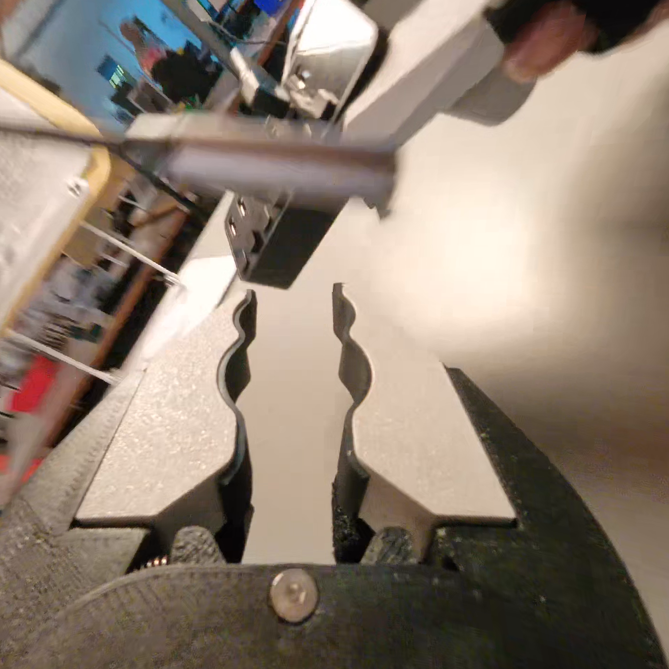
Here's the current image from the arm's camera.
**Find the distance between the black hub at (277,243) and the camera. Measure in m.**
0.156 metres.

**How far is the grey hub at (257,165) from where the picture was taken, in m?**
0.115 metres.

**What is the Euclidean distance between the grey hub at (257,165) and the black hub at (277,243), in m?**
0.044 metres.

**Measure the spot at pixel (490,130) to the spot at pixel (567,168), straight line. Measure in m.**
0.069 metres.

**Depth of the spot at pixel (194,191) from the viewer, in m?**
1.742 metres.

